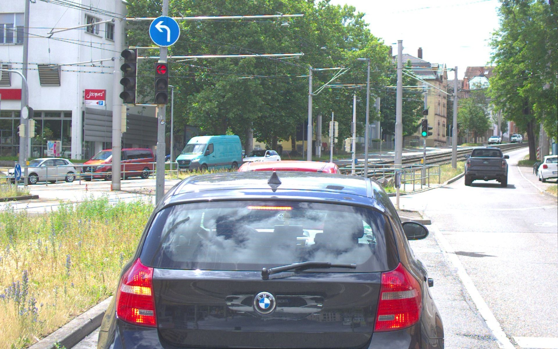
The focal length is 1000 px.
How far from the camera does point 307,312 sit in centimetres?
443

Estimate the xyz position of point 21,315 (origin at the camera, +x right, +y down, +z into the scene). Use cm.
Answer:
(-202, 114, 786)

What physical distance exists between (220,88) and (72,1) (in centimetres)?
1423

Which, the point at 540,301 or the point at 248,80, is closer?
the point at 540,301

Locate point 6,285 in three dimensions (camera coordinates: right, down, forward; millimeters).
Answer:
(-2505, 1049, 9206)

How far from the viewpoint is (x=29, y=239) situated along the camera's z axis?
1569 centimetres

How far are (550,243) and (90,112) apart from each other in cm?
5424

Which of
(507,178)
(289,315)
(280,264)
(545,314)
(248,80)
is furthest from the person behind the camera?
(248,80)

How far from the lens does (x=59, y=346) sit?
293 inches

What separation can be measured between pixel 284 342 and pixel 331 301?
0.91 ft

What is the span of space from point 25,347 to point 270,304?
3236mm

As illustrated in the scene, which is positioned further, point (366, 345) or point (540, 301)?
point (540, 301)

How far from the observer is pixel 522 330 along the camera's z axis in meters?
8.94

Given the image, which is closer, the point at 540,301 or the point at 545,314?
the point at 545,314

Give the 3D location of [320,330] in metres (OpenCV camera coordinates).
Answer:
(0.19, 0.70, 4.36)

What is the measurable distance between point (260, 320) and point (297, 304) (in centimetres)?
18

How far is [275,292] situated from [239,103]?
221ft

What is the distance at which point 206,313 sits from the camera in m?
4.40

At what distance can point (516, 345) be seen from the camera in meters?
8.38

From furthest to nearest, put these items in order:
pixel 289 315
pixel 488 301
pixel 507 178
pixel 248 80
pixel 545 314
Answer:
pixel 248 80, pixel 507 178, pixel 488 301, pixel 545 314, pixel 289 315

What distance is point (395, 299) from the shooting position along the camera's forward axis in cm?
452

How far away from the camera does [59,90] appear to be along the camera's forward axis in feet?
227

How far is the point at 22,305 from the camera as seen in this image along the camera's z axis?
26.0 ft
